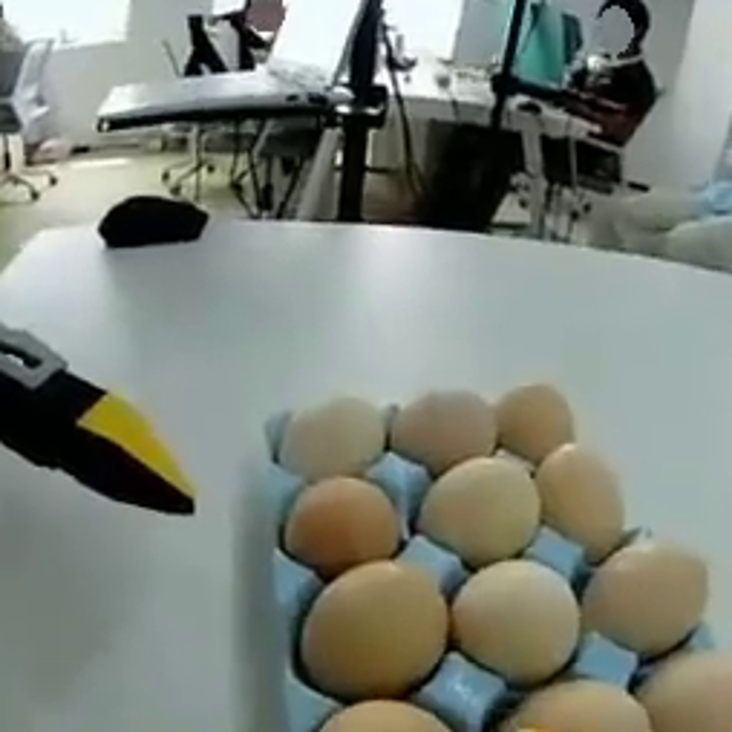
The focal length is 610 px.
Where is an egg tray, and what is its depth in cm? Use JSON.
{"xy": [471, 698], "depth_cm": 16.0}
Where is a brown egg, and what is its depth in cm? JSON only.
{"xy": [517, 621], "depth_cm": 17.0}
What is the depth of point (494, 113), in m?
1.593
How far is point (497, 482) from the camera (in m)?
0.210
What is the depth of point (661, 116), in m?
3.722
